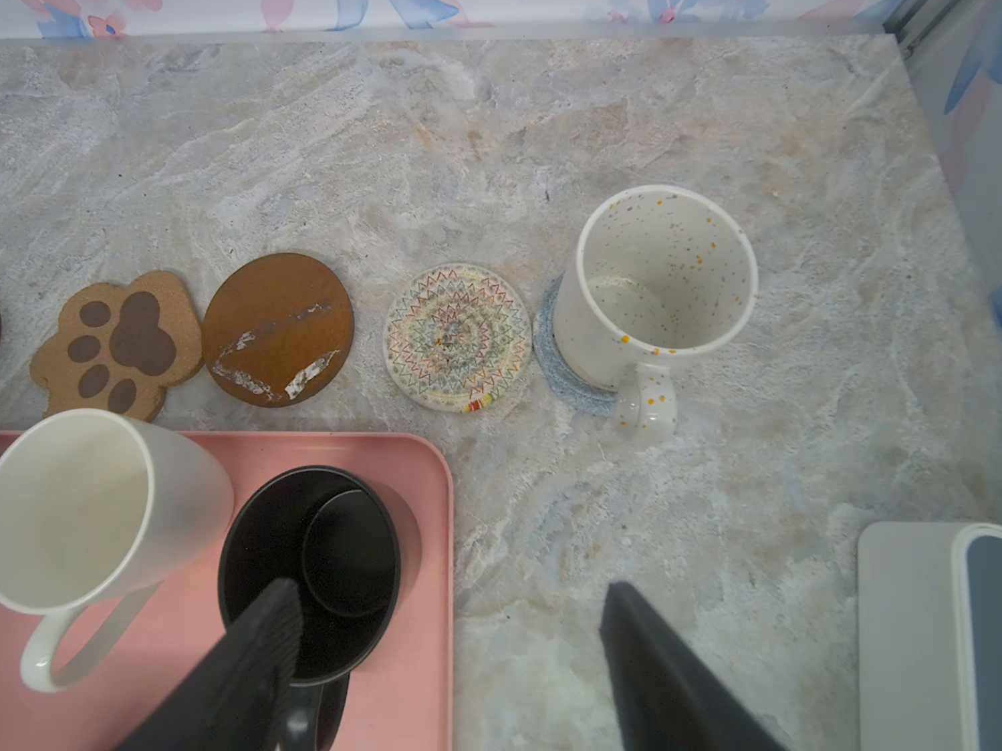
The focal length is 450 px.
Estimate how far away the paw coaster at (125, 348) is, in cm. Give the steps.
Actual span ≈ 12.5 cm
Edge pixels: (30, 371), (199, 335)
Apparent span = √((199 − 30)² + (371 − 335)²) = 173 px
Depth = focal length × actual span ÷ apparent span = 450 × 12.5 ÷ 173 = 32.5 cm
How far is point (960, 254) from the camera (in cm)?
33.8
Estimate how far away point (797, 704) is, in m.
0.26
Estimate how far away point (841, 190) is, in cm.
35.8
